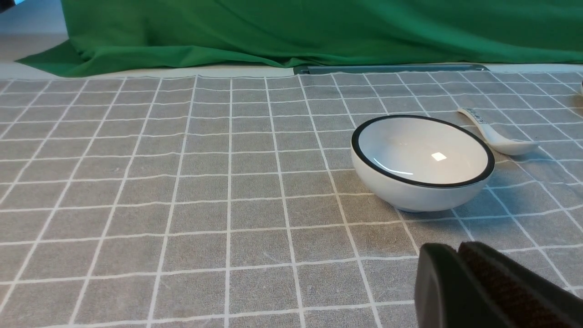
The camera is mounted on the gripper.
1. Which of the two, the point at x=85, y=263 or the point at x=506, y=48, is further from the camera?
the point at x=506, y=48
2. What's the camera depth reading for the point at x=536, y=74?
62.2 cm
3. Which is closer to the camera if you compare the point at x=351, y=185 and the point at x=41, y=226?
the point at x=41, y=226
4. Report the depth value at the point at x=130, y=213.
33.5 cm
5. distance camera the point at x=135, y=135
43.1 cm
